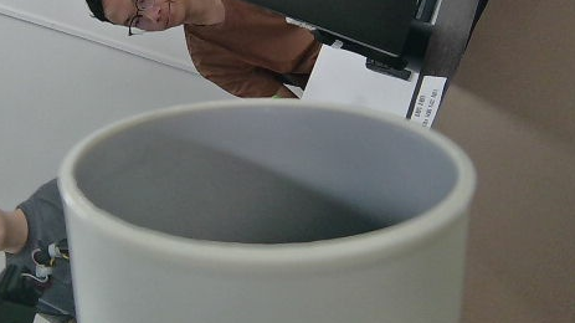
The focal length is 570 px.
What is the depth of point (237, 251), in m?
0.086
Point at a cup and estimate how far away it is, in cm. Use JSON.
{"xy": [275, 280], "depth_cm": 8.5}
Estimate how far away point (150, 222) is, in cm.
14.7
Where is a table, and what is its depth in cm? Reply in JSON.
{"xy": [538, 67], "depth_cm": 47.3}
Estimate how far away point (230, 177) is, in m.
0.155
